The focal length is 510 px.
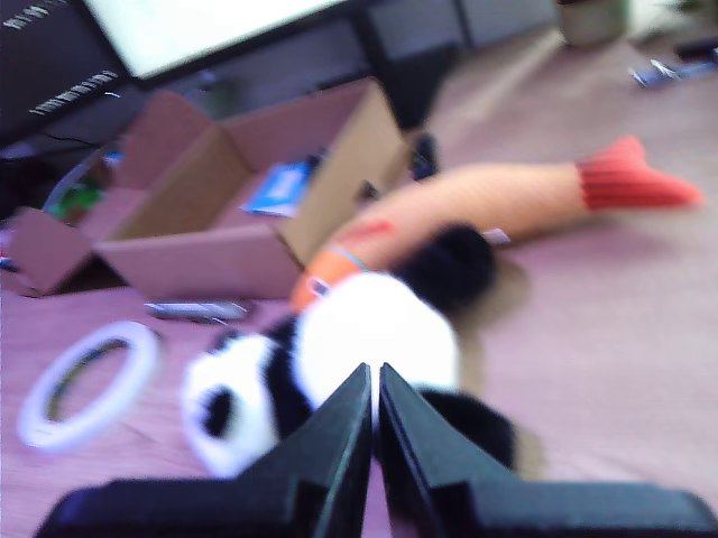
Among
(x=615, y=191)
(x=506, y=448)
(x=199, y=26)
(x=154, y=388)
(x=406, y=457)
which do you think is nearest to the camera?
(x=406, y=457)

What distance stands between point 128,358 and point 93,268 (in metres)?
0.221

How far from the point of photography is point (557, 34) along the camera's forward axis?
1.816 ft

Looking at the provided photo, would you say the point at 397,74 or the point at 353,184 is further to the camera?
the point at 397,74

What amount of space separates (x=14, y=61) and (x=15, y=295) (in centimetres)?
29.7

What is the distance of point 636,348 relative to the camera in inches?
9.77

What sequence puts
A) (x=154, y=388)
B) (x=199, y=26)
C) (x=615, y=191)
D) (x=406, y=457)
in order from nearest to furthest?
1. (x=406, y=457)
2. (x=615, y=191)
3. (x=154, y=388)
4. (x=199, y=26)

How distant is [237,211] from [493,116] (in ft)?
0.923

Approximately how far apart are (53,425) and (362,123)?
33.6 centimetres

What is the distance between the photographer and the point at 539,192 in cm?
30.6

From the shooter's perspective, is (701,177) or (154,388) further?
(154,388)

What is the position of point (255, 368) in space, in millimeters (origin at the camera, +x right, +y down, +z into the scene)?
(-58, 52, 268)

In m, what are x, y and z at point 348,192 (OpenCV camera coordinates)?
(-0.014, -0.062, 0.411)

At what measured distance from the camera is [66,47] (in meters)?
0.638

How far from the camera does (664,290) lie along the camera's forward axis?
26.6 cm

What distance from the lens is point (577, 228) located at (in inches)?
12.77

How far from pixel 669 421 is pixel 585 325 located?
64 millimetres

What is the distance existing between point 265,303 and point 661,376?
27.3cm

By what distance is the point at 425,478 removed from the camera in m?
0.079

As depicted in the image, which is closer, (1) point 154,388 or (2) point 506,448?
(2) point 506,448

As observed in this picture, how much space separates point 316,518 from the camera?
0.220 ft

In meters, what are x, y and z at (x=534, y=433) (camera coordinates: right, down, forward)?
(0.078, 0.076, 0.237)

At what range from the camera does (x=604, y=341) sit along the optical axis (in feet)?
0.846
